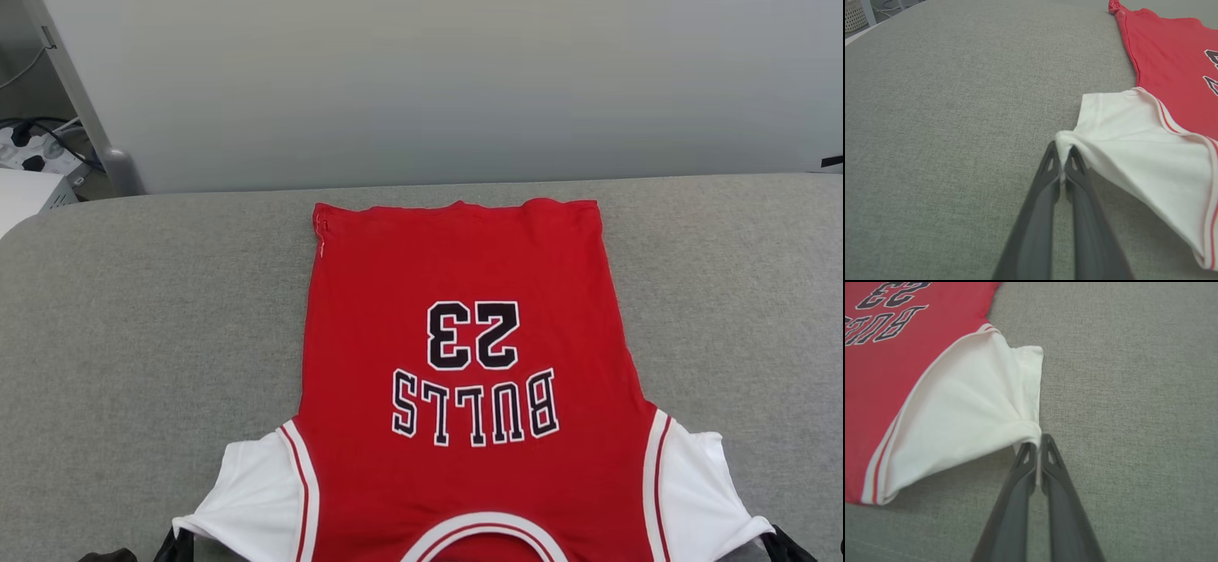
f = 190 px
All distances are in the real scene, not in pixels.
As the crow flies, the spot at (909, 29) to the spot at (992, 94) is 193mm.
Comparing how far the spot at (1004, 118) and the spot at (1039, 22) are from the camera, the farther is the spot at (1039, 22).
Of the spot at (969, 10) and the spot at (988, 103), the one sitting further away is the spot at (969, 10).
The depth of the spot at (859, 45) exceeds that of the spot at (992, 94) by 67mm.
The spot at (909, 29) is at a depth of 271mm.
